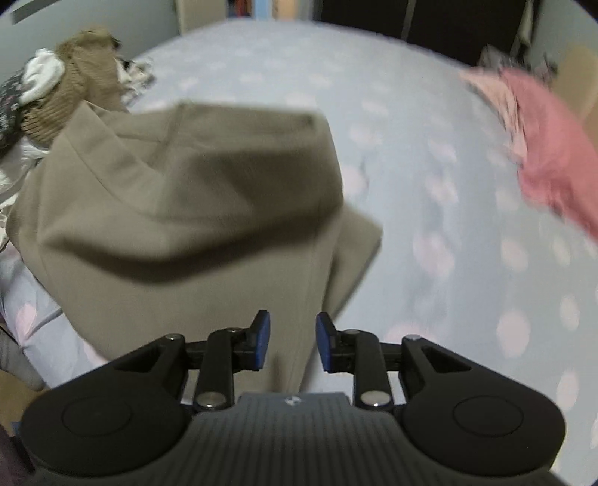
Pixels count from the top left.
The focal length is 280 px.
Question: Need the farther of the spot at pixel (208, 74) and the spot at pixel (370, 285) from the camera. Tell me briefly.
Answer: the spot at pixel (208, 74)

Question: How far does the spot at pixel (464, 71) lie from the point of view of this shot? [inches] Tell me briefly.
Answer: The depth is 37.0in.

Question: Depth of the spot at pixel (375, 269) from the viewer? [inches] Tell me briefly.
Answer: About 13.6in.

Question: In this picture, how far from the camera is the spot at pixel (253, 400)? [inches] Tell me briefly.
Answer: It's roughly 2.2in from the lens.

Question: Which is nearer to us in this shot, the spot at pixel (239, 98) or the spot at pixel (506, 82)? Tell me briefly.
Answer: the spot at pixel (239, 98)

